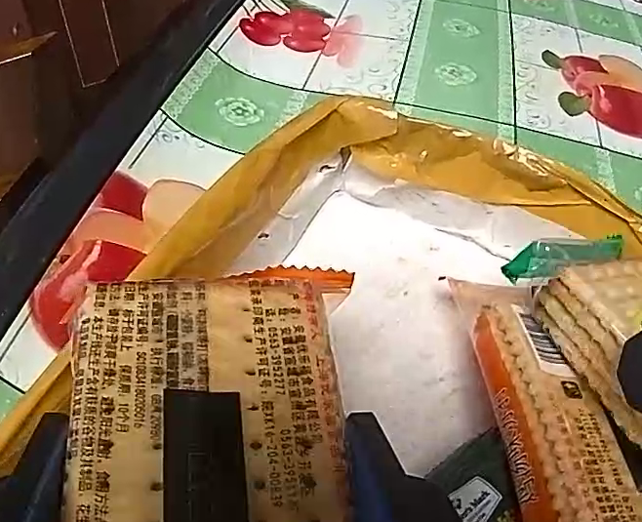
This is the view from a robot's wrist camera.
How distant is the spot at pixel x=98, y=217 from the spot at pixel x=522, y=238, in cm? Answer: about 15.3 cm
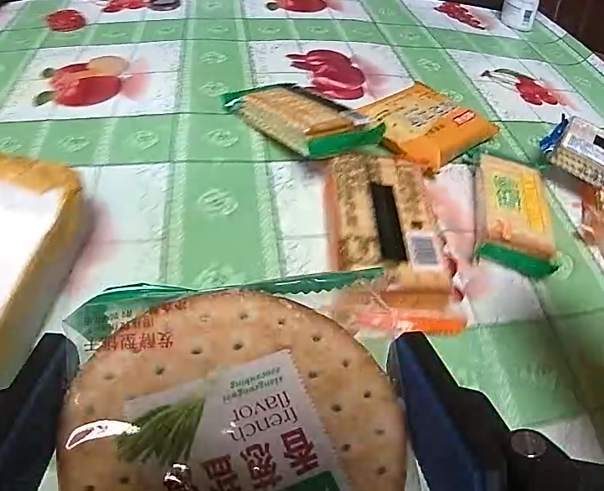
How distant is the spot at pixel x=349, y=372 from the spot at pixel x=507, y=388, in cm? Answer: about 15.1 cm
